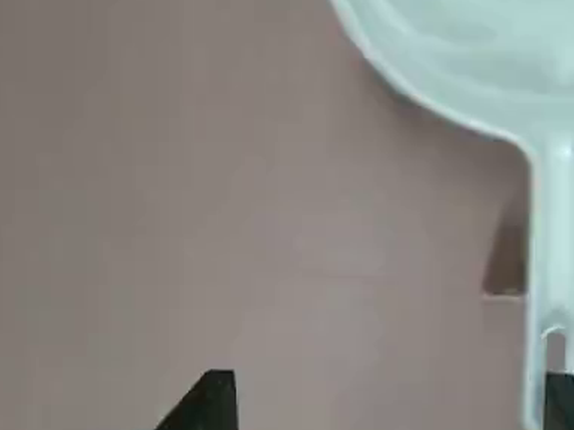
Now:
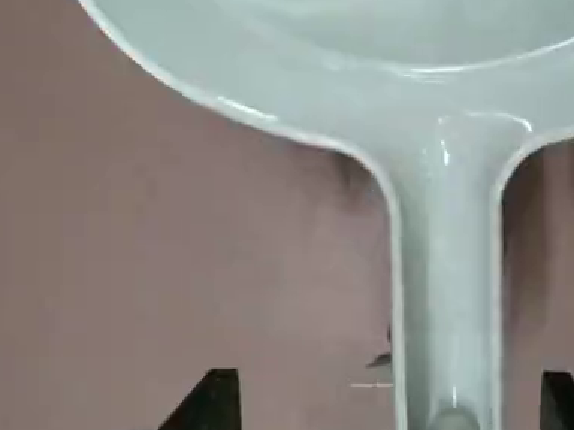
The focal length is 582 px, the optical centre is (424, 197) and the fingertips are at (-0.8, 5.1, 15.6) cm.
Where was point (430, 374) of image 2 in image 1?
[548, 286]
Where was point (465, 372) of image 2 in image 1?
[572, 287]
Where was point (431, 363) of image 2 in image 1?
[549, 279]
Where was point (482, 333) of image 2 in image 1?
out of view
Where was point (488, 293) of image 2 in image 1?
out of view
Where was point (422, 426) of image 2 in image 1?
[541, 318]
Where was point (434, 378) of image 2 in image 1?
[550, 289]
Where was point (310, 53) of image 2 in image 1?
[467, 82]
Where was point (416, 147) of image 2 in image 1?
[544, 144]
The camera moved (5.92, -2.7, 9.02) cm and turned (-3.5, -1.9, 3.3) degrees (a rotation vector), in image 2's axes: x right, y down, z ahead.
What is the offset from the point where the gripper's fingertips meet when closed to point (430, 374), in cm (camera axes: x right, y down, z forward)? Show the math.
Match in image 1: (548, 286)
Lens distortion: small
Corrected for the turn = (548, 286) rotated by (3.5, 1.9, -3.3) degrees = (571, 243)
Shift in x = 571 - 430 = 141 px
Pixels from centre = 571 - 424 = 147 px
Depth = (focal length × move right - pixels from centre × move ahead) / shift = (582 × 5.92 - 147 × 9.02) / 141 = (3445.44 - 1325.94) / 141 = 2119.5 / 141 = 15.0 cm
Right of the camera = (x - centre x) × depth / focal length = (430 - 424) × 15.0 / 582 = 0.2 cm
Down from the camera = (y - centre y) × depth / focal length = (374 - 197) × 15.0 / 582 = 4.6 cm
Offset = (right, down, depth) - fingertips = (0.2, 4.6, 15.0) - (-0.8, 5.1, 15.6) = (1.0, -0.5, -0.6) cm
Would the fingertips close on that exact spot? yes
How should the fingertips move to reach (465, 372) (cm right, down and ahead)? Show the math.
Match in image 1: (572, 287)
Lens distortion: small
Corrected for the turn = (572, 287) rotated by (3.5, 1.9, -3.3) degrees = (596, 242)
Shift in x = 596 - 465 = 131 px
Pixels from centre = 596 - 424 = 172 px
Depth = (focal length × move right - pixels from centre × move ahead) / shift = (582 × 5.92 - 172 × 9.02) / 131 = (3445.44 - 1551.44) / 131 = 1894 / 131 = 14.5 cm
Right of the camera = (x - centre x) × depth / focal length = (465 - 424) × 14.5 / 582 = 1.0 cm
Down from the camera = (y - centre y) × depth / focal length = (372 - 197) × 14.5 / 582 = 4.4 cm
Offset = (right, down, depth) - fingertips = (1.0, 4.4, 14.5) - (-0.8, 5.1, 15.6) = (1.8, -0.7, -1.1) cm
Would the fingertips close on that exact spot? yes
